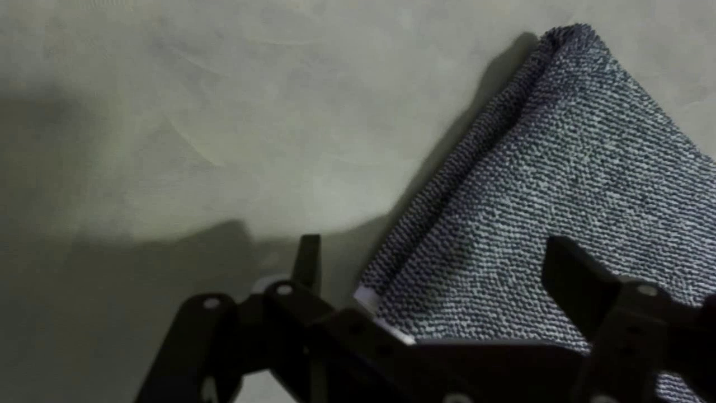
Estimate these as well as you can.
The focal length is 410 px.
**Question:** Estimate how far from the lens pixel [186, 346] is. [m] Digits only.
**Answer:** 0.092

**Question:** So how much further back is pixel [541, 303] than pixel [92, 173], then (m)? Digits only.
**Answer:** 0.029

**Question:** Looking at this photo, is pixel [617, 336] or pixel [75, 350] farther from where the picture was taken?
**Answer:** pixel [75, 350]

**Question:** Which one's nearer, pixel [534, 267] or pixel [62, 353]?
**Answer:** pixel [62, 353]

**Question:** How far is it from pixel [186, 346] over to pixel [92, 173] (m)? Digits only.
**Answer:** 0.119

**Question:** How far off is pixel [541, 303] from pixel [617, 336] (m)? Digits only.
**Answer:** 0.121

